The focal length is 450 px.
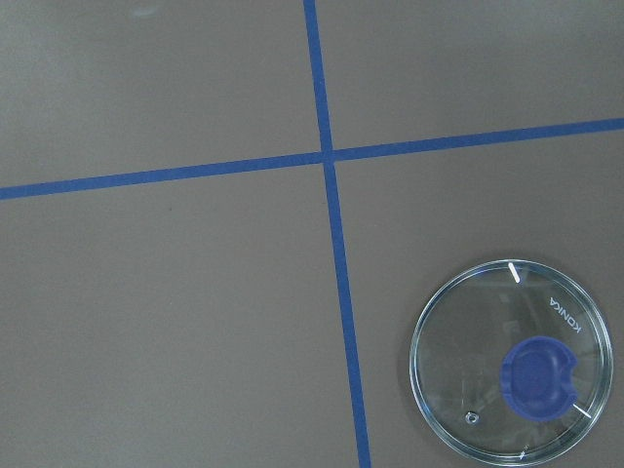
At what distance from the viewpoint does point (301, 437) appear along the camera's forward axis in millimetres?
388

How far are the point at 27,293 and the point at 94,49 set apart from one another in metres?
0.220

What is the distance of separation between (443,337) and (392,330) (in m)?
0.044

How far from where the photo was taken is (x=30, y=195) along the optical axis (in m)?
0.390

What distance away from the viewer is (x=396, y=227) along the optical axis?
15.55 inches

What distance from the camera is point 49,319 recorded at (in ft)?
1.271

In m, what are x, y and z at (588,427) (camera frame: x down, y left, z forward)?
(0.163, -0.236, 0.384)

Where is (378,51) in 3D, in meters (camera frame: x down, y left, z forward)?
(-0.163, -0.059, 0.399)

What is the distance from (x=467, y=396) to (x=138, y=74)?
1.307 ft

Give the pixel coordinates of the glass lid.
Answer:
[511, 359]

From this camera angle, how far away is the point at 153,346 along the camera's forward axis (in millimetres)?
388

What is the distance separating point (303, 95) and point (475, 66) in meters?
0.154

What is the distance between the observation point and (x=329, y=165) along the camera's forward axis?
0.396 metres

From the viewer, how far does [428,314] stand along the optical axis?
0.391 metres

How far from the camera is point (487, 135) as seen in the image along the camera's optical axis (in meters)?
0.399
